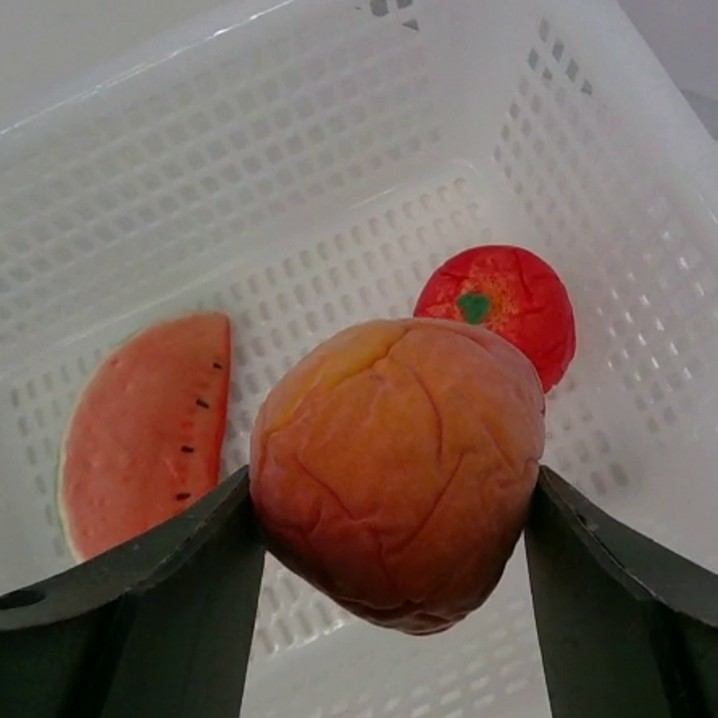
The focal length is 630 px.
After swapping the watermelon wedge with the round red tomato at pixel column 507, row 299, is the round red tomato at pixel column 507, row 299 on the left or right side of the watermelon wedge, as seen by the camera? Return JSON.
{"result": "left"}

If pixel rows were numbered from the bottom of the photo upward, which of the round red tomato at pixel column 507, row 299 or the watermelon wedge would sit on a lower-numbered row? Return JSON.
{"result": "the watermelon wedge"}

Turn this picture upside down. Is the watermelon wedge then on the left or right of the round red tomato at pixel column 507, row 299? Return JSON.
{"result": "right"}

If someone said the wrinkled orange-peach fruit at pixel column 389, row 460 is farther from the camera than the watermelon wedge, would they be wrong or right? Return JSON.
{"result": "wrong"}

